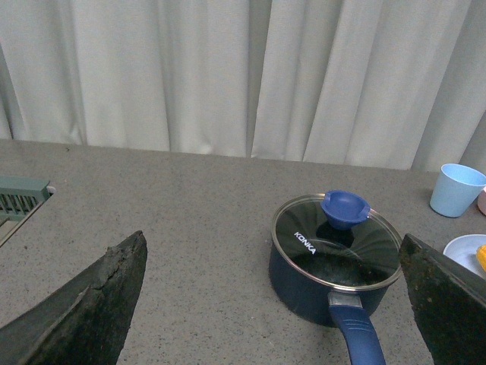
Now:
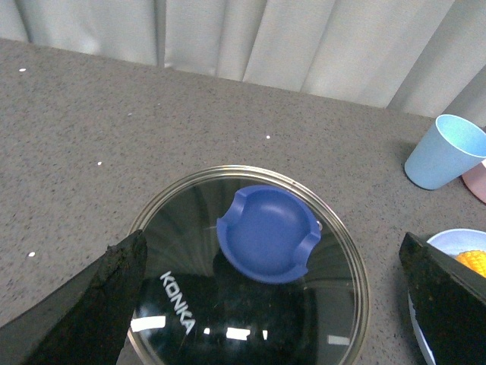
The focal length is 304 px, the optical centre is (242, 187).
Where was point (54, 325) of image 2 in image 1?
on the gripper
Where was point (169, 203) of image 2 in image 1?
[287, 211]
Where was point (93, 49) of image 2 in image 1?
[208, 151]
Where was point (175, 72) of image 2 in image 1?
[258, 159]
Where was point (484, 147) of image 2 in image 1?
[481, 180]
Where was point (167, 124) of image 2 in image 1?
[261, 188]
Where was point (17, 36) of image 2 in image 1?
[165, 148]
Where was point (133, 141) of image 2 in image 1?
[243, 198]
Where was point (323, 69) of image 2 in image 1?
[357, 147]
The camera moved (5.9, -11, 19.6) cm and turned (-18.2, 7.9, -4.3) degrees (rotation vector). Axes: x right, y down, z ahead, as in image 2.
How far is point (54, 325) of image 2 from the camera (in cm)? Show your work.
Same point in image 1: it moves with the camera, so can't triangulate
Depth by eye ≈ 6.1 cm
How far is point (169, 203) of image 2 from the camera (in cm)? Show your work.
Same point in image 1: (287, 211)
Lens distortion: small
With the camera's turn undone = (287, 211) rotated by (18.2, -7.9, 4.3) degrees = (247, 115)
Parallax in y = 115 - 203 = -88 px
Pixels from centre = 115 - 187 = -72 px
Depth = (focal length · move down - pixels from centre · move ahead) / parallax = (304 · (-11) - (-72) · 19.6) / (-88) = (-3344 - (-1411.2)) / (-88) = -1932.8 / (-88) = 22.0 cm
